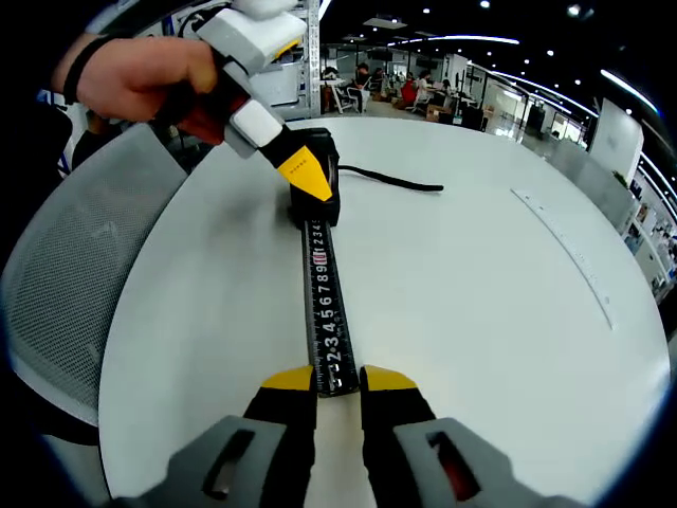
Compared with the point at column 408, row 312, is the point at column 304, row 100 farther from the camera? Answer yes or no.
Yes
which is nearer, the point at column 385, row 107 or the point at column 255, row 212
point at column 255, row 212
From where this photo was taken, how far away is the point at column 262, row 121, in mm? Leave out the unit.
132
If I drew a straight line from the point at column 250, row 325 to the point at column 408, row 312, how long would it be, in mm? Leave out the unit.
116
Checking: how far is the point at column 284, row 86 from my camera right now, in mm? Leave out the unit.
914
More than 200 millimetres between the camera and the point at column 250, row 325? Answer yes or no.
No
